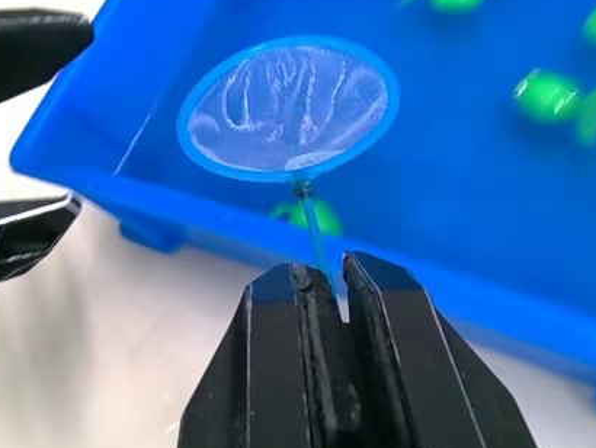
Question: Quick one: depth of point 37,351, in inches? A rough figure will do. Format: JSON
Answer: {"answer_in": 11}

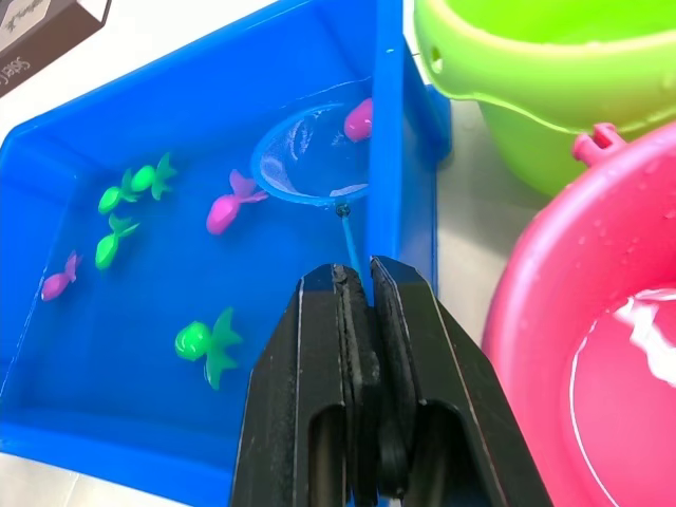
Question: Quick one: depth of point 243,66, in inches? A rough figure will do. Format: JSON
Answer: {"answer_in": 9}

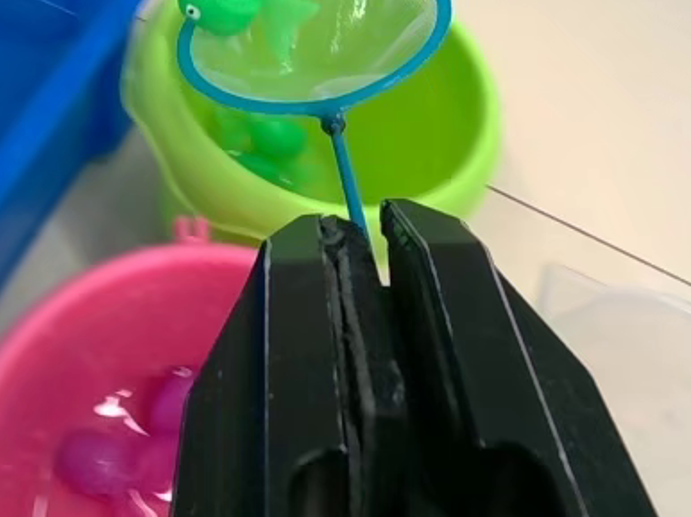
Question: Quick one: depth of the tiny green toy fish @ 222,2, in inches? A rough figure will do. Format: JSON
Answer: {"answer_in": 9}

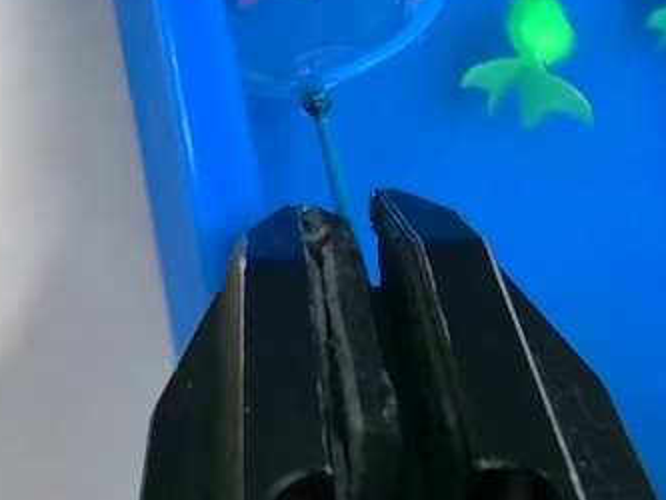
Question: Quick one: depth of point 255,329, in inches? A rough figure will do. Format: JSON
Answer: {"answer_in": 3}

